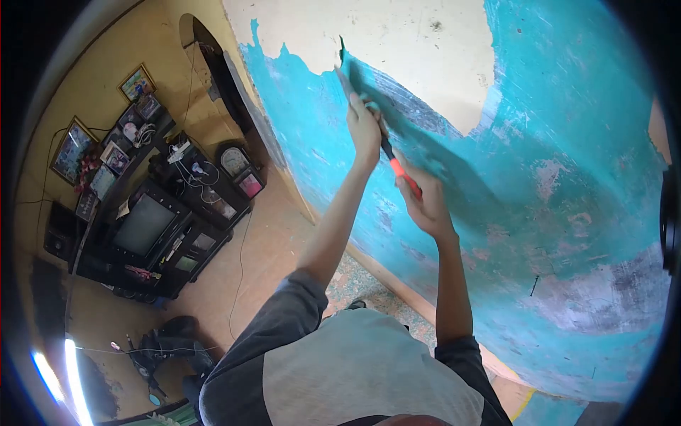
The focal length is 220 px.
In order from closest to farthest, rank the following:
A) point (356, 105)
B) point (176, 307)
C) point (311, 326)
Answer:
point (311, 326), point (356, 105), point (176, 307)

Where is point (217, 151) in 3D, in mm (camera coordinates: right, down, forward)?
(-1256, -678, 1831)

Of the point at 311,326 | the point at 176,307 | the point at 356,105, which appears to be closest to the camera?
the point at 311,326

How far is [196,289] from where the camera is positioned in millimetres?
1994

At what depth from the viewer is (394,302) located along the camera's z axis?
6.648 feet

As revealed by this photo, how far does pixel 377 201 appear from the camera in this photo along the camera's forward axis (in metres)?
0.791

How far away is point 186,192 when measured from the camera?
153.1cm

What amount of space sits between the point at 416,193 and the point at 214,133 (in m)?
2.033

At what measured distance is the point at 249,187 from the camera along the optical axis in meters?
2.356

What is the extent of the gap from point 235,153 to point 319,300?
2.230 metres

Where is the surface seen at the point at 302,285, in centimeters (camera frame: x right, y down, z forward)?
(-6.9, 10.8, 34.6)

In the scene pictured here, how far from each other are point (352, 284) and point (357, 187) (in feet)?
6.095

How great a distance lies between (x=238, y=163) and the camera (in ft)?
7.090

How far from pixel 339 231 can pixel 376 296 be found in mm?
1867

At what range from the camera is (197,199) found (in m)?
1.622

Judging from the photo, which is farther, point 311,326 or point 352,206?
point 352,206

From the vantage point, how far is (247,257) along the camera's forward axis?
7.387 feet

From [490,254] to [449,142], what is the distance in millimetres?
348

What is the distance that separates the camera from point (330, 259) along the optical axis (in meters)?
0.400

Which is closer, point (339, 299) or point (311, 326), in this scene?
point (311, 326)

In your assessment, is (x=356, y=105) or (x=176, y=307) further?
(x=176, y=307)

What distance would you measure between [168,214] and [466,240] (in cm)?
203.1

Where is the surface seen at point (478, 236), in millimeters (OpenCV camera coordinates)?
(347, 41, 488)
